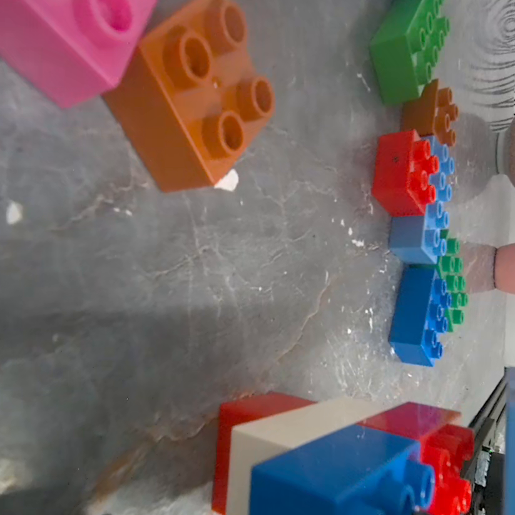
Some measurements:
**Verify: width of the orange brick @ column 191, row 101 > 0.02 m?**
Yes

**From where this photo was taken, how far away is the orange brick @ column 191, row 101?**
Looks like 0.091 m.

